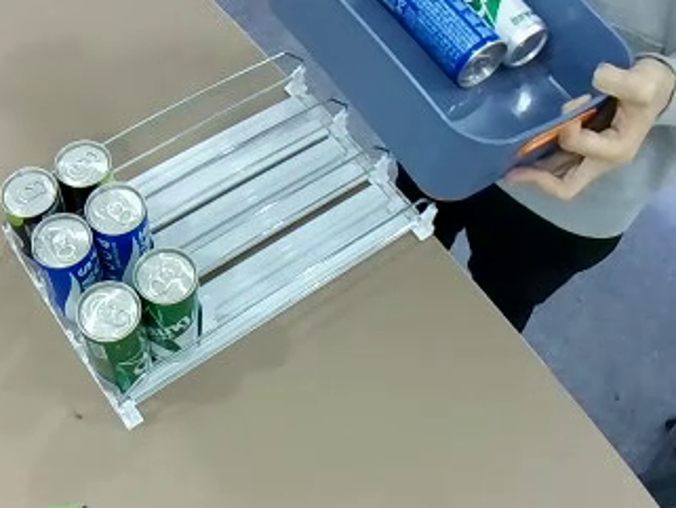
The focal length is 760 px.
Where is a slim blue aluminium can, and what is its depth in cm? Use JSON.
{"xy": [62, 241], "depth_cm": 59.8}
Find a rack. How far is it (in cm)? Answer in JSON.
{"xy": [253, 178], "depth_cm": 80.1}
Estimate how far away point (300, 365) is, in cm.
72.4
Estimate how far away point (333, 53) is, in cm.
59.6
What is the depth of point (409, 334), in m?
0.746
